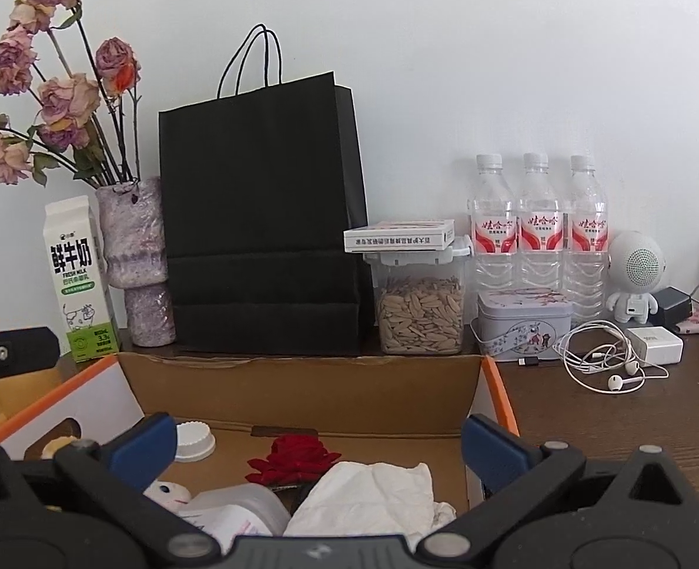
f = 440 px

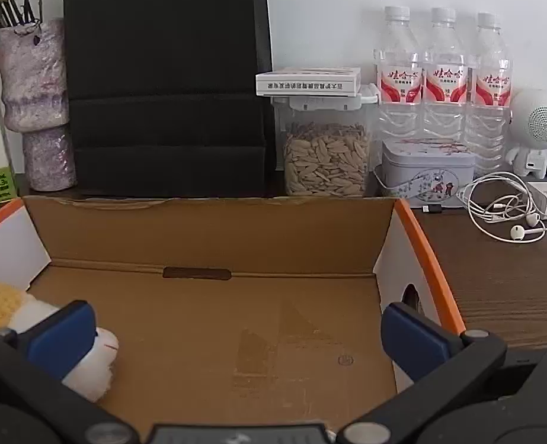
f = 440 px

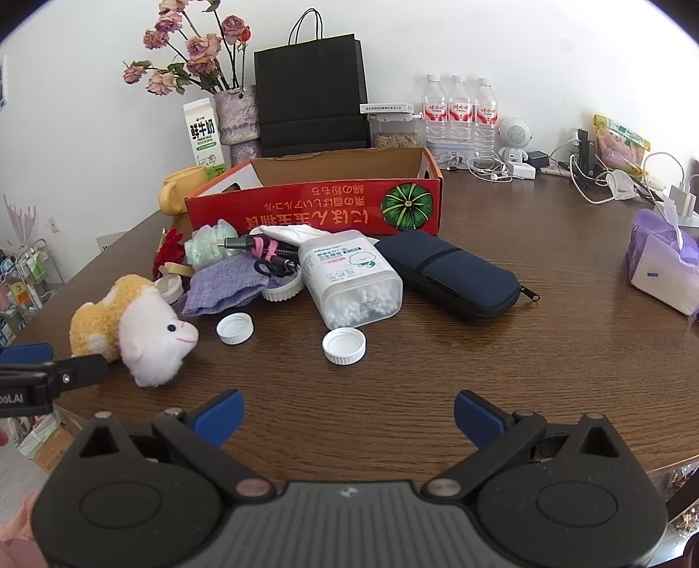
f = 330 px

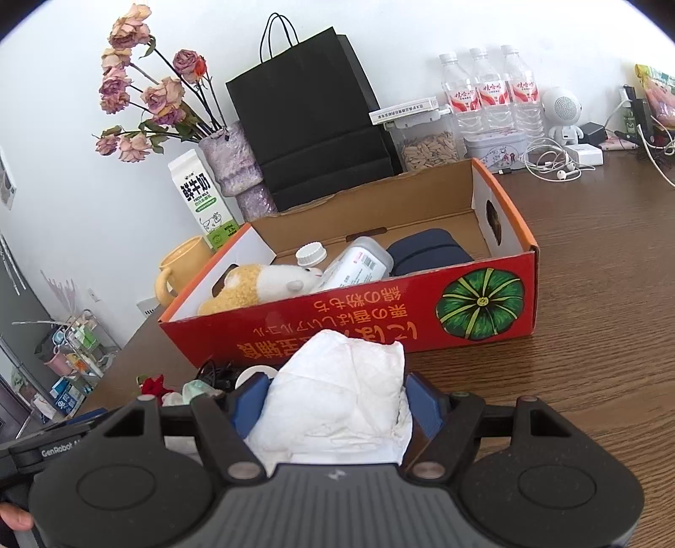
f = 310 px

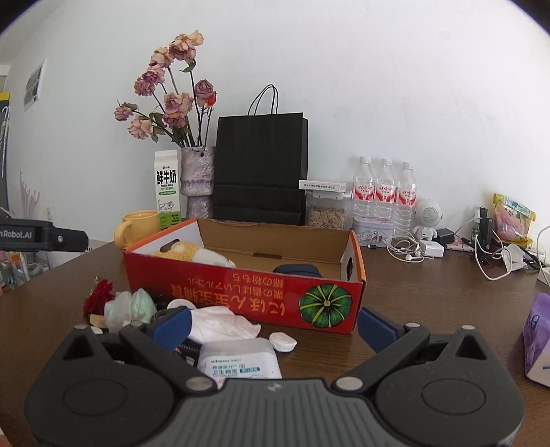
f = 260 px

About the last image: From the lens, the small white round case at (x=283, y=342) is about 0.254 meters away.
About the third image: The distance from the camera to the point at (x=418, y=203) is 0.345 meters.
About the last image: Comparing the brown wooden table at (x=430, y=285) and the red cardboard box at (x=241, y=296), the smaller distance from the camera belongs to the red cardboard box.
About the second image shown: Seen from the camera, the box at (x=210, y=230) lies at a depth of 0.349 meters.
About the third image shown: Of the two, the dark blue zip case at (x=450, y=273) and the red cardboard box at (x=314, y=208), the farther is the red cardboard box.
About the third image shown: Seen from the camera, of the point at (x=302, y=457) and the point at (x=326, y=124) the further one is the point at (x=326, y=124).
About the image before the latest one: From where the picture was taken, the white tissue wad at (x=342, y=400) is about 0.116 meters away.
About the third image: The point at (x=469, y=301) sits 0.232 meters from the camera.
